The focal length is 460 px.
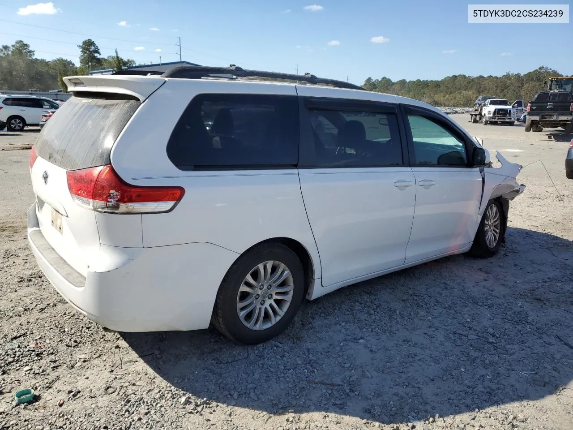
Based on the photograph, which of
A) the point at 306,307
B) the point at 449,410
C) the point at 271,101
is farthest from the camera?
the point at 306,307

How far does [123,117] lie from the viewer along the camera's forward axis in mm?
2797

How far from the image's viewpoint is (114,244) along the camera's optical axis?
2.67 meters

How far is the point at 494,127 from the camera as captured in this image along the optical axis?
3281 centimetres

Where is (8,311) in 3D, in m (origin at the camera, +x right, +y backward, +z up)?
(-2.28, -3.76, -0.79)

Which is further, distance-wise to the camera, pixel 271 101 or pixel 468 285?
pixel 468 285

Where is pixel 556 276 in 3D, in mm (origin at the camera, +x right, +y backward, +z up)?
(2958, -5035, -675)

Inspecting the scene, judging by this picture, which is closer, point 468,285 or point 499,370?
point 499,370

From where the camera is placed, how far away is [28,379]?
293cm

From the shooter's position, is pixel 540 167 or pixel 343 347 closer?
pixel 343 347

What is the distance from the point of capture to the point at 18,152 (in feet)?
47.5

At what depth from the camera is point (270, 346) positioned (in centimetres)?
345

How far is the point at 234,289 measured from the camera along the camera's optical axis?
10.2 feet

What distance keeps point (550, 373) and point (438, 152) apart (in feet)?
7.47

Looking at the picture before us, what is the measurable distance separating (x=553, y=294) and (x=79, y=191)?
4419 millimetres

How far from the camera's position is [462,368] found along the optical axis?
10.7ft

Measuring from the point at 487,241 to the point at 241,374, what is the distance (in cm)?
367

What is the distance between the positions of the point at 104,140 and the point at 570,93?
1100 inches

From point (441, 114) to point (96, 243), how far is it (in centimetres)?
360

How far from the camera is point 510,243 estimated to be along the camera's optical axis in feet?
20.4

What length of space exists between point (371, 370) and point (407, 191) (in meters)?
1.68

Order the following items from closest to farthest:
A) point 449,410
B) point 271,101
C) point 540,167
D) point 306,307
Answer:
1. point 449,410
2. point 271,101
3. point 306,307
4. point 540,167

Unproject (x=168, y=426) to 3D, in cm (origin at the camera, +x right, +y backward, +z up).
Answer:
(-66, -259, -119)
